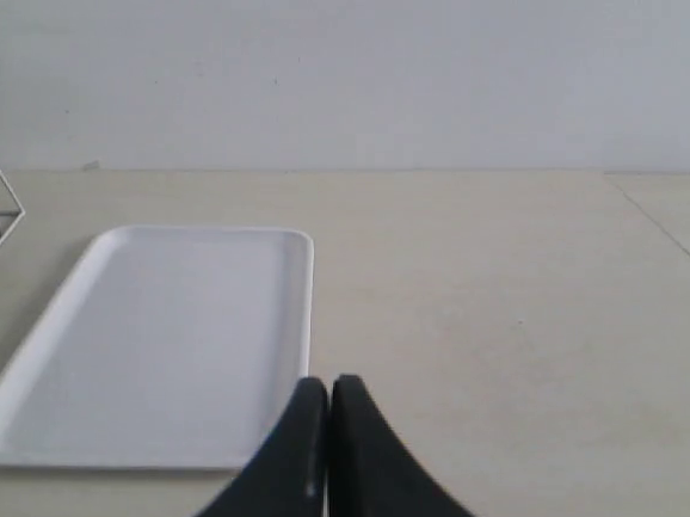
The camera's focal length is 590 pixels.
(1) Robot, is the tray near column 158, row 334 under 50 centimeters from your finger tips? (Y/N)
Solution: Y
